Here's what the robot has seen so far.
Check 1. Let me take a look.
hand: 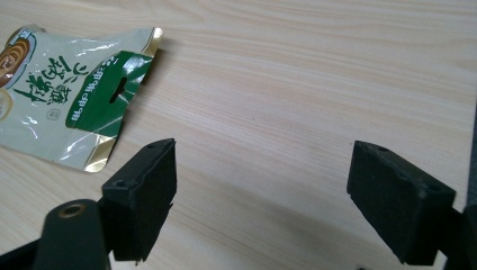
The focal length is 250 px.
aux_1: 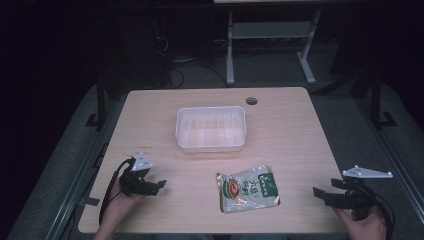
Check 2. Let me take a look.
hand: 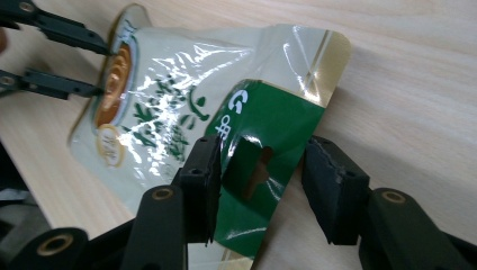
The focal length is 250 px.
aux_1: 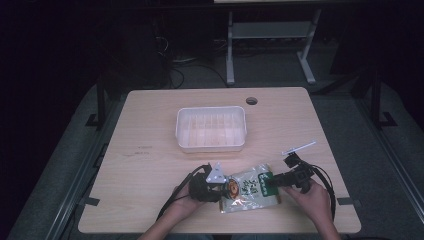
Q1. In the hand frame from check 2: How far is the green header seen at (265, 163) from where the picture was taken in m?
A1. 0.115 m

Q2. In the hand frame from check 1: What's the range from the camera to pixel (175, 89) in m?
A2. 0.197 m

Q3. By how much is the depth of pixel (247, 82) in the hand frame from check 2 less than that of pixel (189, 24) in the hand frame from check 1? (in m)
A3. 0.102 m

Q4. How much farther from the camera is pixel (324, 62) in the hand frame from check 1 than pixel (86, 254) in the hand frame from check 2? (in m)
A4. 0.131 m

